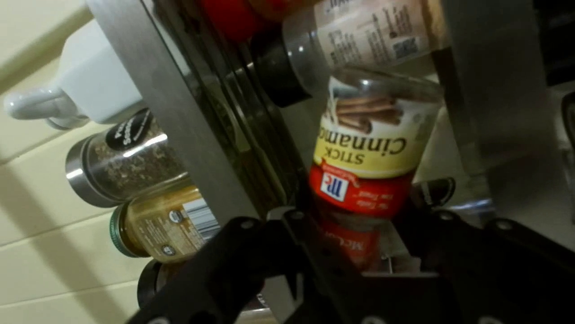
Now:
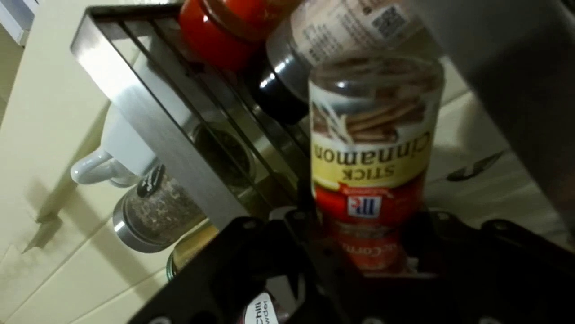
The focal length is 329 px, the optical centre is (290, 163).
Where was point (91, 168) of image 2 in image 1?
[34, 104]
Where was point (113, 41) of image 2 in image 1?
out of view
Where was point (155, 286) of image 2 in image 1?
[61, 239]
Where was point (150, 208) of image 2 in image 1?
[122, 162]
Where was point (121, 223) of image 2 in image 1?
[78, 171]
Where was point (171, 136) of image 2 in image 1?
[177, 93]
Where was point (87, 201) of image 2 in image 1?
out of view
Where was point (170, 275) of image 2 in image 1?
[114, 233]
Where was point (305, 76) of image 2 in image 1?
[315, 68]
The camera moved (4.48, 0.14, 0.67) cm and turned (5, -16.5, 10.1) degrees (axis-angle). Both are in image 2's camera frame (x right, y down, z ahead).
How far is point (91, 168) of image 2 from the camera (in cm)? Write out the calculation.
In image 1: (34, 104)
Lens distortion: small
With the camera's turn undone = (34, 104) rotated by (-5, 16.5, -10.1) degrees = (159, 171)
Disparity in x = 159 − 91 = 68 px
Pixels from centre = 159 − 290 = -131 px
Depth = (focal length × move right − pixels from centre × move ahead) / disparity = (329 × 4.48 − (-131) × 0.67) / 68 = (1473.92 − (-87.77)) / 68 = 1561.69 / 68 = 23.0 cm
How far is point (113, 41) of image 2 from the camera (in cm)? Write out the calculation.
In image 1: out of view, so can't triangulate
Depth by eye ≈ 15.4 cm
